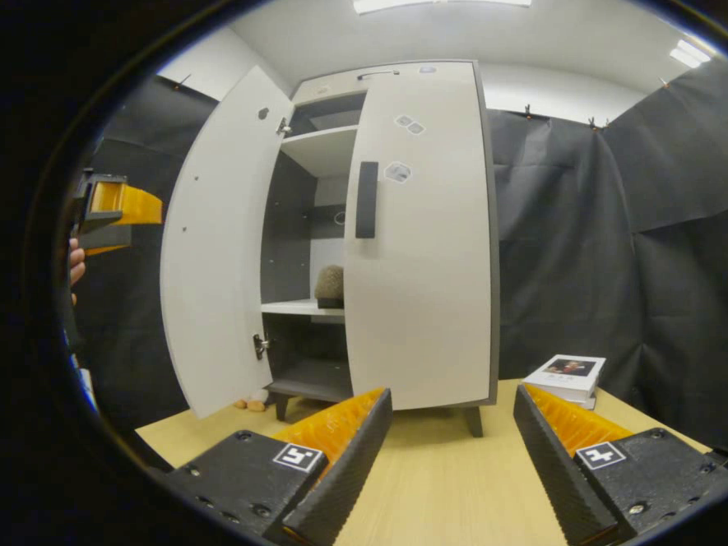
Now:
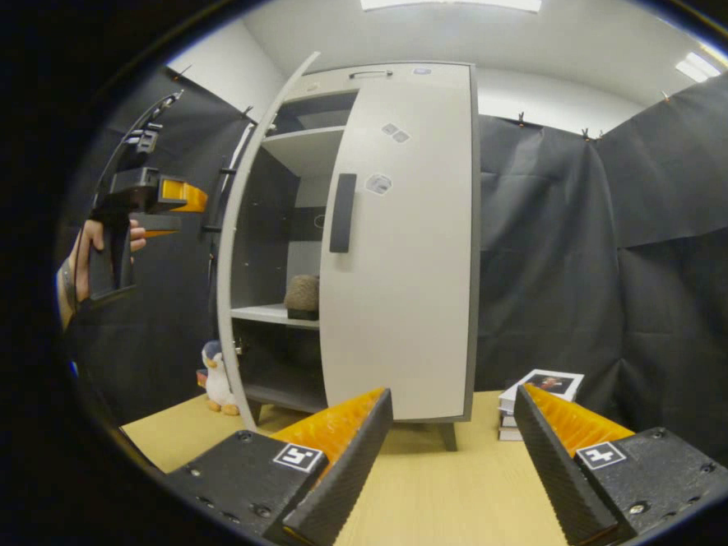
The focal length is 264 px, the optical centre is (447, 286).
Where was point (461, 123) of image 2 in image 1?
[470, 117]
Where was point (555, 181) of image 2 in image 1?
[566, 169]
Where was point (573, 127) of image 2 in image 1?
[580, 117]
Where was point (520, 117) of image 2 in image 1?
[526, 109]
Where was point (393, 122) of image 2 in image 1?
[406, 116]
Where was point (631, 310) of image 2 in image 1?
[649, 295]
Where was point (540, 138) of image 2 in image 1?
[548, 129]
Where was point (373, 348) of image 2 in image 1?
[401, 333]
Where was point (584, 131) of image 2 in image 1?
[591, 121]
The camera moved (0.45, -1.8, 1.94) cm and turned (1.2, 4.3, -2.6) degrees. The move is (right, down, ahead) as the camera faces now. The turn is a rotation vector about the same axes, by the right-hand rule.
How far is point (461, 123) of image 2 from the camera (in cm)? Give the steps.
In image 1: (470, 117)
Lens distortion: too large to triangulate
Estimated depth ~ 44.1 cm
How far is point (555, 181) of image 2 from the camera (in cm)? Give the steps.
In image 1: (566, 169)
Lens distortion: too large to triangulate
Estimated depth ~ 102.8 cm
